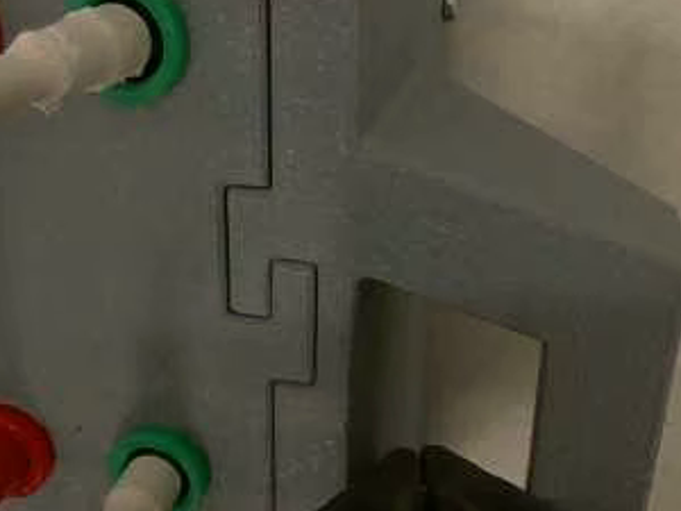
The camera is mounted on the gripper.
Judging by eye, the surface at [296, 207] is 11.0 cm from the camera.
Comparing the surface at [282, 87] with the surface at [23, 423], the nearer to the camera is the surface at [282, 87].
The z-distance from the camera to the surface at [593, 21] is 17.8 cm.
Measured from the camera, the surface at [10, 419] is 12.9 cm away.
Looking through the camera, the surface at [505, 187] is about 10.6 cm away.
The real-world distance between the surface at [593, 21] and the surface at [296, 207] is approximately 9.3 cm.
Along the camera's viewing axis, the surface at [357, 334] is 11.6 cm out.
